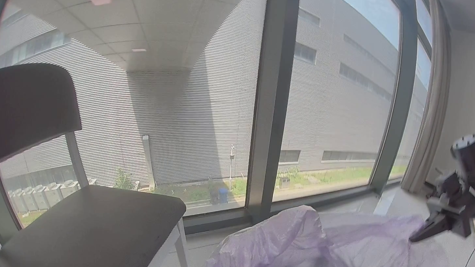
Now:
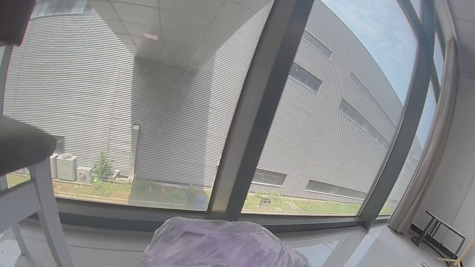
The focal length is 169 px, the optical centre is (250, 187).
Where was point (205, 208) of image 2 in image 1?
[240, 203]
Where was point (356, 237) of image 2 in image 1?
[370, 204]
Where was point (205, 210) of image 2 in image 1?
[243, 206]
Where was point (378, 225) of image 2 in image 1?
[390, 189]
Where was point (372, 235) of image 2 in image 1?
[386, 200]
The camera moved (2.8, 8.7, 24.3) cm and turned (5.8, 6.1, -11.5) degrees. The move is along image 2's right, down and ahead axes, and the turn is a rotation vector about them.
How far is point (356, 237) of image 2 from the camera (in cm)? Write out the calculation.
Match in image 1: (370, 204)
Lens distortion: too large to triangulate
Depth ≈ 119.6 cm
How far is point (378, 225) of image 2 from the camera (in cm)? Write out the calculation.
Match in image 1: (390, 189)
Lens distortion: too large to triangulate
Depth ≈ 167.8 cm
